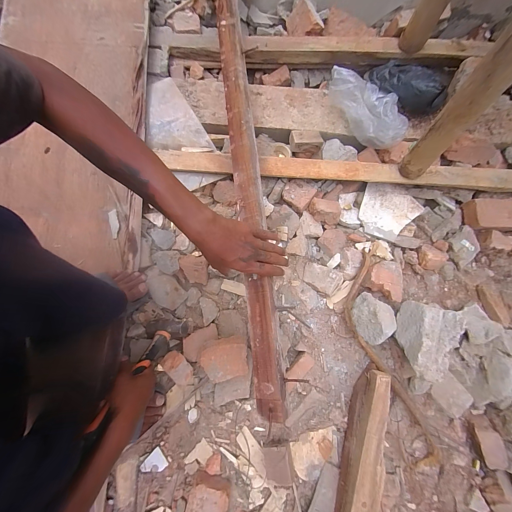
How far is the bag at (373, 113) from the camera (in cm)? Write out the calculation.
Edges: (328, 88), (407, 132)
Actual size ≈ 25.3 cm
Size in the image = √((407 − 328)² + (132 − 88)²) = 90 px
Focal length ≈ 240 px
Depth = focal length × actual size ÷ size in the image = 240 × 25.3 ÷ 90 = 67.5 cm
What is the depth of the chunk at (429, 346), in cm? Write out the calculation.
Edges: (441, 308), (416, 375)
Actual size ≈ 15.7 cm
Size in the image = √((441 − 416)² + (375 − 308)²) = 72 px
Depth = focal length × actual size ÷ size in the image = 240 × 15.7 ÷ 72 = 52.3 cm
